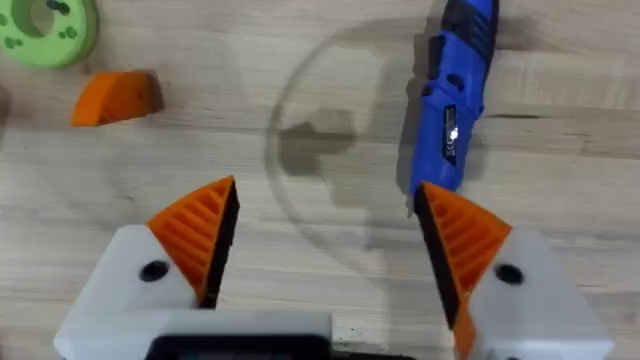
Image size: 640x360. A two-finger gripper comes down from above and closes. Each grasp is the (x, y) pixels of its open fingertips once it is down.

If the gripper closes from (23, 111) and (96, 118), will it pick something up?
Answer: No

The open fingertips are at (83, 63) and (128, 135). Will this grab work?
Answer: Yes

